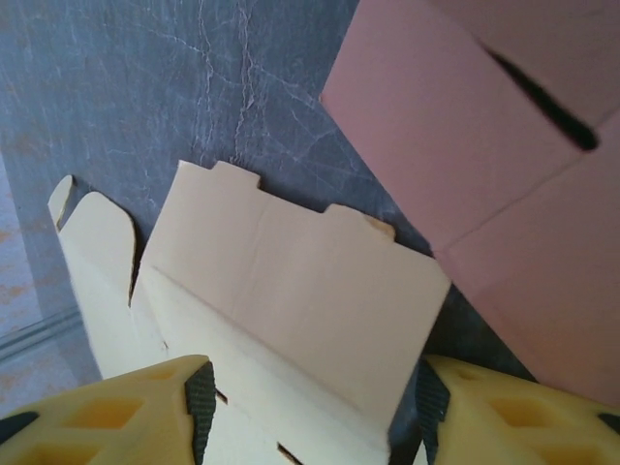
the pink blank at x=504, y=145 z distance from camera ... 6.3 centimeters
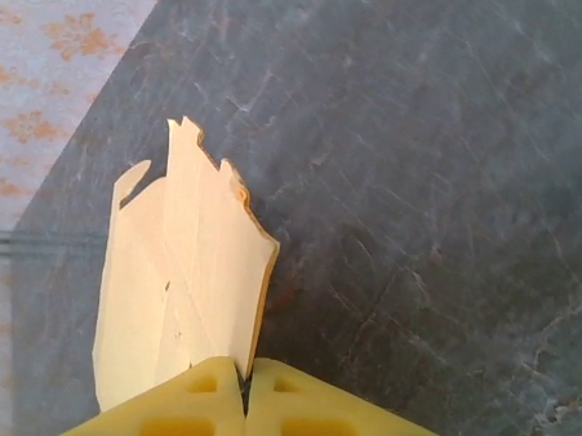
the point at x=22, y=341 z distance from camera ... 57.0 centimeters
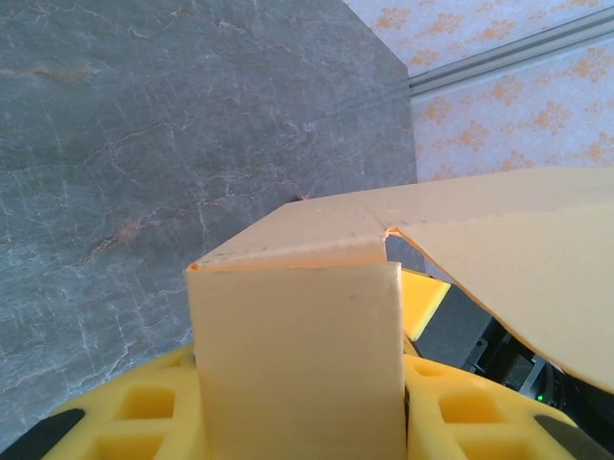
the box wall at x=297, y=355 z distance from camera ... 6.2 centimeters
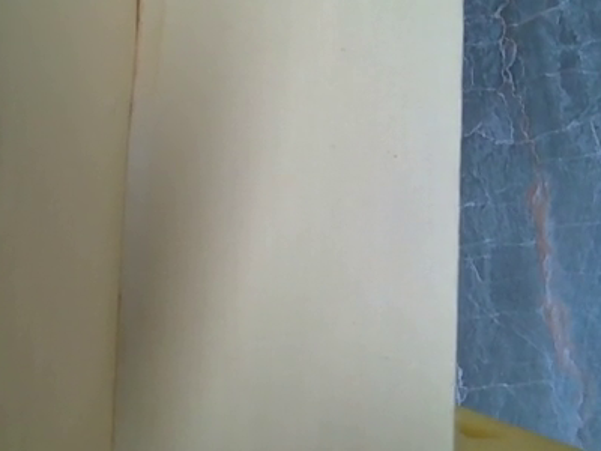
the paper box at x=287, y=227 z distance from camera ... 6.2 centimeters
